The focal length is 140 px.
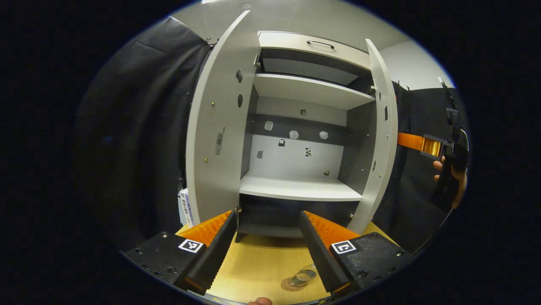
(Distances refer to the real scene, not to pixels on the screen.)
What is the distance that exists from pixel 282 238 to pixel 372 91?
2.634 feet

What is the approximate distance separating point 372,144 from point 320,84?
305 mm

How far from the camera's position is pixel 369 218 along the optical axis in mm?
308

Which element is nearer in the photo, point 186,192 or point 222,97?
point 222,97

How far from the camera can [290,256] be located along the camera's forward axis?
38.5 cm

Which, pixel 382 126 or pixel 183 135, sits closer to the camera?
pixel 382 126

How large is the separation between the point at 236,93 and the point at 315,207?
648 mm

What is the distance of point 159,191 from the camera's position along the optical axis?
521 millimetres

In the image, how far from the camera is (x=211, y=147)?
205mm

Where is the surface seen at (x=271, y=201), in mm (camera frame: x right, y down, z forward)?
(4, 269, 661)

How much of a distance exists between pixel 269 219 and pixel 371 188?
0.416 m

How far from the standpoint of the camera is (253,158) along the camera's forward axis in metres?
0.684

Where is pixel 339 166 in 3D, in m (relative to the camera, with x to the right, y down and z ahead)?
(0.368, 0.068, 0.648)

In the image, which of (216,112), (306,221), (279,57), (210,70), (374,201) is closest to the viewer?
(306,221)

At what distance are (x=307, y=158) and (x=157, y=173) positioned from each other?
30.76 inches

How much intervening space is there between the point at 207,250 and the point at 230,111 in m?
0.268

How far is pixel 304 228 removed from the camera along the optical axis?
4.65 inches

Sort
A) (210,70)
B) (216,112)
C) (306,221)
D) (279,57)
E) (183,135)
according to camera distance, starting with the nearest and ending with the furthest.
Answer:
(306,221), (210,70), (216,112), (279,57), (183,135)

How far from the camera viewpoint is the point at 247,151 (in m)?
0.586

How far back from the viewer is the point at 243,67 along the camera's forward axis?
25.6 centimetres

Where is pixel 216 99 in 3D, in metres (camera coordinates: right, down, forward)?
(-0.085, -0.100, 0.186)

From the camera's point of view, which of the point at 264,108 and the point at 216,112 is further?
the point at 264,108

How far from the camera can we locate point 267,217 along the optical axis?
518 mm
